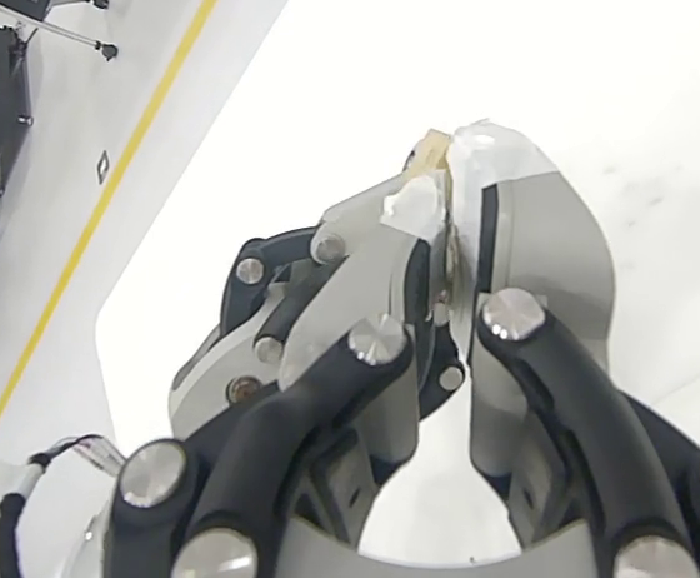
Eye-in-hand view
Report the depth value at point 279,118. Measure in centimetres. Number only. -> 52.1
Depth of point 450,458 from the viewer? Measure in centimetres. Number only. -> 38.7
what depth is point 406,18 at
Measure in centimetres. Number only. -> 40.5
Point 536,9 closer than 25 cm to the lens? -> no
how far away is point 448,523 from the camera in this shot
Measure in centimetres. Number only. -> 39.1
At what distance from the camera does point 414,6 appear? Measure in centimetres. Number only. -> 39.9
